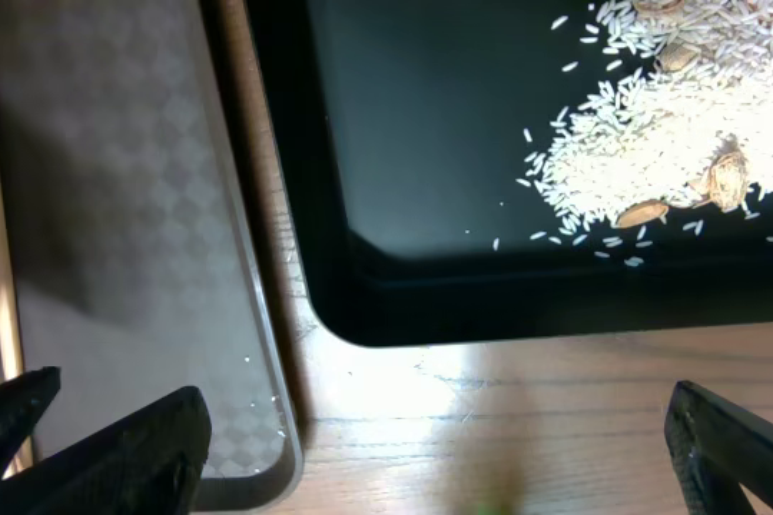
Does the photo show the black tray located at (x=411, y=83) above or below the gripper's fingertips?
above

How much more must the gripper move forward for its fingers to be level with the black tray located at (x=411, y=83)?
13.1 cm

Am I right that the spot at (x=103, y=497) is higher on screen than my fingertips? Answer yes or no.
no

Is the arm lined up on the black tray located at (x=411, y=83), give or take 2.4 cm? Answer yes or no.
no

